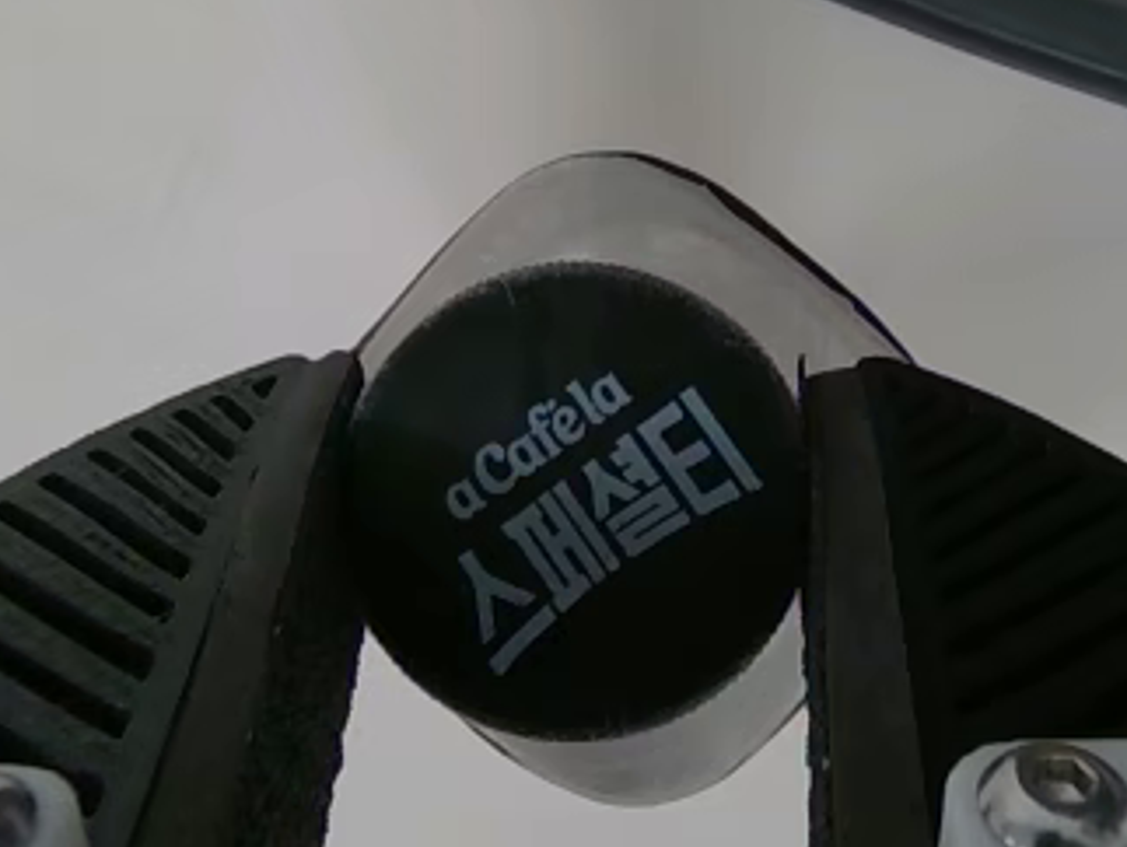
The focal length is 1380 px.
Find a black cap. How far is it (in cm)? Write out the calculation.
Position in the image: (579, 467)
Opposite edges: (575, 264), (575, 736)
Apparent span = 736 - 264 = 472 px
True span ~ 3.7 cm
Depth = focal length * true span / apparent span = 1380 * 3.7 / 472 = 10.8 cm
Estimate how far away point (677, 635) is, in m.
0.108
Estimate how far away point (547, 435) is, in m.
0.108
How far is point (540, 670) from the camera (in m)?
0.109
